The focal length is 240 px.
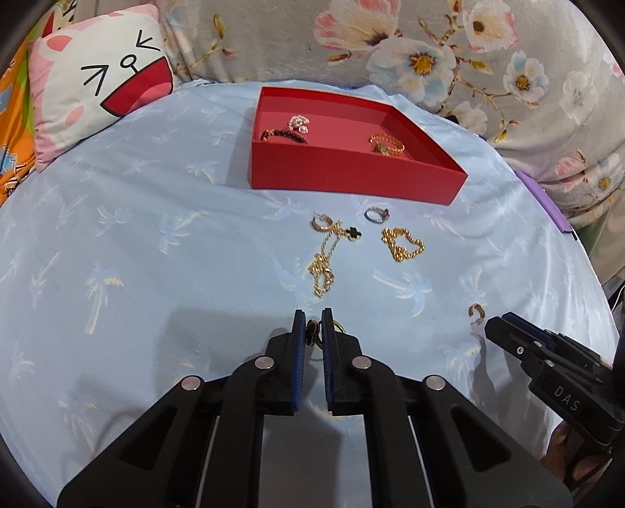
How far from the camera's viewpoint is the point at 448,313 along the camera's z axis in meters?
0.16

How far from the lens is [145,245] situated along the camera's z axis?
152mm

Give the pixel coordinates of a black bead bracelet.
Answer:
(283, 134)

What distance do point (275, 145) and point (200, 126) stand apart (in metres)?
0.20

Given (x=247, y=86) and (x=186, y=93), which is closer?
(x=186, y=93)

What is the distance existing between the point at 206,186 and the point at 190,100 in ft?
0.95

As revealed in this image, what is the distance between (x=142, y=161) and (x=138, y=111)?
0.774ft

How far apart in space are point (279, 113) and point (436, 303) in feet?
1.21

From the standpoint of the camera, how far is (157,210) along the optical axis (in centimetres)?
17.6

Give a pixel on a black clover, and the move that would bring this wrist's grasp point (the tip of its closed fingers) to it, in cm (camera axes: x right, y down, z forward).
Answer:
(326,262), offset (1.0, -2.9, 4.4)

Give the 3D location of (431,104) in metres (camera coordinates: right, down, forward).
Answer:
(0.319, -0.398, 0.495)

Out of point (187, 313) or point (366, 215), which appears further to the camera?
point (366, 215)

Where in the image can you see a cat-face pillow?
(102, 78)

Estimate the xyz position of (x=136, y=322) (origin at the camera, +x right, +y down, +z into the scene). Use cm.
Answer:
(-11.0, 4.3, 11.6)

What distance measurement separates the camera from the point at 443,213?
25.2cm

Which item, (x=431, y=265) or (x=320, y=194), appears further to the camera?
(x=320, y=194)

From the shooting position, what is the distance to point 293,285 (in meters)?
0.16

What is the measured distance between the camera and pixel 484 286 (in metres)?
0.19

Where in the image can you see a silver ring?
[377,214]

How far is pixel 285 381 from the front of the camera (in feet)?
0.22

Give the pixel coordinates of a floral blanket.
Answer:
(430,59)

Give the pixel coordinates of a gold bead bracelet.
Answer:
(402, 244)

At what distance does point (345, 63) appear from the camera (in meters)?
0.43
